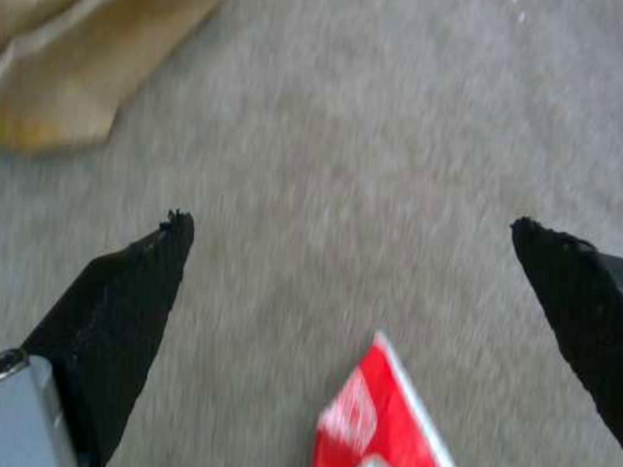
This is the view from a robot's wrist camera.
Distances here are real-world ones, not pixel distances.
Operator: what is distance between the spot at pixel column 380, row 296 and the spot at pixel column 209, row 419
A rough figure will do.
Robot: 12 cm.
Operator: how far away is the spot at pixel column 44, row 44 from the camera in this shot
A rough figure will do.
Robot: 18 cm.
Operator: Tell me the distance from the viewpoint to the spot at pixel column 380, row 296. A rough figure will do.
Robot: 25 cm.
Operator: What's the distance to the spot at pixel column 233, row 219 from the camera position? A rough figure will do.
Robot: 23 cm.
Operator: So how far away from us is the spot at pixel column 337, row 87 in this picture? A rough figure will do.
Robot: 30 cm.
Operator: Calculate the distance from the spot at pixel column 233, row 219 to the spot at pixel column 337, row 87. A rough figure will do.
Robot: 12 cm.
Operator: What's the camera's distance to the spot at pixel column 368, row 403? A rough figure will do.
Robot: 20 cm.
Operator: Let me check the distance from the spot at pixel column 368, row 403 to the spot at pixel column 44, row 44. A rough figure will do.
Robot: 21 cm.
